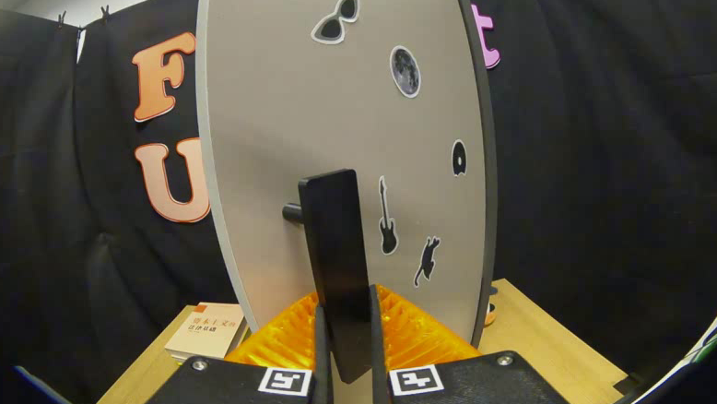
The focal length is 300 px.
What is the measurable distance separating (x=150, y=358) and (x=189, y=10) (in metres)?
1.349

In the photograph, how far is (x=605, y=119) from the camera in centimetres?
93.0

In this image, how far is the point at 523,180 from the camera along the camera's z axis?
109.5cm

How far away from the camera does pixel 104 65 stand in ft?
2.502

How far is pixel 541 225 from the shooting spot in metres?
1.134

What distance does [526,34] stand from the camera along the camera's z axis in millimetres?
1000

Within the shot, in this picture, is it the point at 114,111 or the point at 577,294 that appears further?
the point at 577,294

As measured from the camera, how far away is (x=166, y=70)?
0.808m

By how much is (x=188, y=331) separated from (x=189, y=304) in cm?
43.9

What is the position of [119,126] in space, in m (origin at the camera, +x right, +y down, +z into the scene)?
(-0.883, -0.281, 0.824)

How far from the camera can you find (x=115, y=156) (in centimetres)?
84.0

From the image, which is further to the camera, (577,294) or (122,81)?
(577,294)

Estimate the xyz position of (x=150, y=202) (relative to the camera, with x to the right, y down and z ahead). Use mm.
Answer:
(-729, 27, 888)

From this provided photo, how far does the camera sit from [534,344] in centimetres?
56.5

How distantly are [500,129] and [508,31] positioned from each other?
52.6cm

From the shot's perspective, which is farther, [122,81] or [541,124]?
[541,124]

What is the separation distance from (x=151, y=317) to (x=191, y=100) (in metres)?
0.995

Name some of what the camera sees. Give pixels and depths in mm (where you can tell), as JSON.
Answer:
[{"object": "black vertical bar handle", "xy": [337, 244]}, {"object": "small booklet", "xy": [205, 329], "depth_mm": 623}, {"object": "shoe cabinet door", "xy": [305, 97]}, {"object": "light wooden table", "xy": [548, 345], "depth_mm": 539}]
